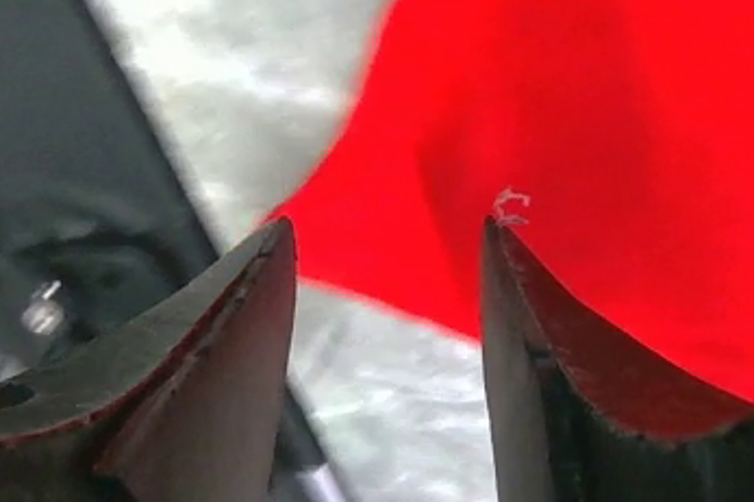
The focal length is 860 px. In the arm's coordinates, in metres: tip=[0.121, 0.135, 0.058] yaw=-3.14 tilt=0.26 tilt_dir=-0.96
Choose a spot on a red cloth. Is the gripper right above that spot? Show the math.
Red cloth: at (748, 9)
Where the gripper would land: (425, 84)
Gap right in the image ~ 0.063 m
Gap up in the image ~ 0.024 m
Image right, in the arm's axes = (cos(yaw), sin(yaw)) = (cos(-3.14), sin(-3.14)) = (-1.000, -0.002)
Image up, in the arm's axes = (-sin(yaw), cos(yaw)) = (0.002, -1.000)
Move = gap right * image right + gap up * image up = 0.063 * (-1.000, -0.002) + 0.024 * (0.002, -1.000) = (-0.063, -0.024) m
New position = tip + move = (0.121, 0.135) + (-0.063, -0.024) = (0.058, 0.111) m
Length of the move = sqrt((-0.063)**2 + (-0.024)**2) = 0.067 m
Lined up (within 0.02 m)? 0.067 >= 0.02, so no
